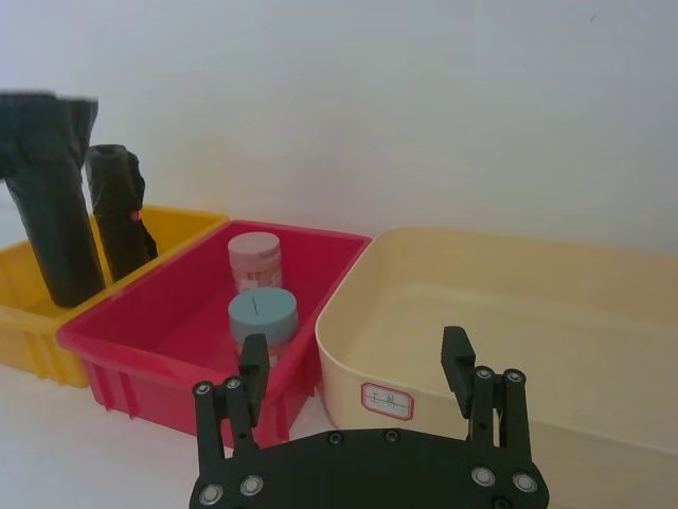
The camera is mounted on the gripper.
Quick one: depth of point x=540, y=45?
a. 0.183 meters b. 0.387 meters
b.

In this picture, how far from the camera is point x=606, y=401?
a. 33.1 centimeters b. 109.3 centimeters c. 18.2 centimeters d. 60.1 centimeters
a.

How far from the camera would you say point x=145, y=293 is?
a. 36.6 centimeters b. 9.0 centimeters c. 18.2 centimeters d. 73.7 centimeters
a.

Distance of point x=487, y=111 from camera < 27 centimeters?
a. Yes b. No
b.

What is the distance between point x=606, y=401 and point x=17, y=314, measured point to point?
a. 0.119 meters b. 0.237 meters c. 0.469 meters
c.

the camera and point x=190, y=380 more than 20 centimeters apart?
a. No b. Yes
b.

